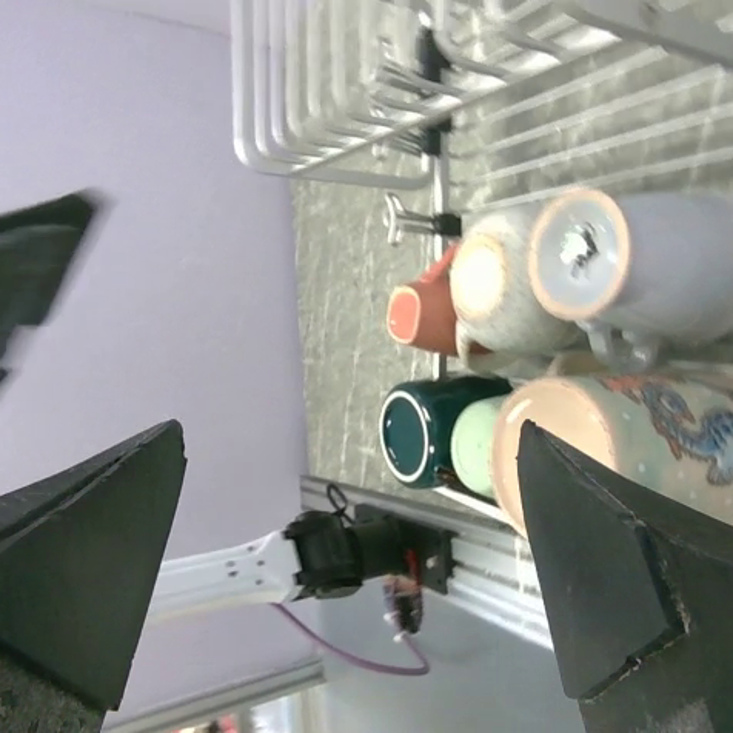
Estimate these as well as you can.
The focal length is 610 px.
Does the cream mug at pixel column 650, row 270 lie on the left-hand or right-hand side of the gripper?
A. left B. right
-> B
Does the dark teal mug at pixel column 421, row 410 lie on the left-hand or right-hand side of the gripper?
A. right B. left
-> A
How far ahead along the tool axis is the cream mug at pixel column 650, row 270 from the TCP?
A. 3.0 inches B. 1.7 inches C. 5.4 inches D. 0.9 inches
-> C
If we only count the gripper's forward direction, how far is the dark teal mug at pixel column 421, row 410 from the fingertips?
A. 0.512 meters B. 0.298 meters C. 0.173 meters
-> C
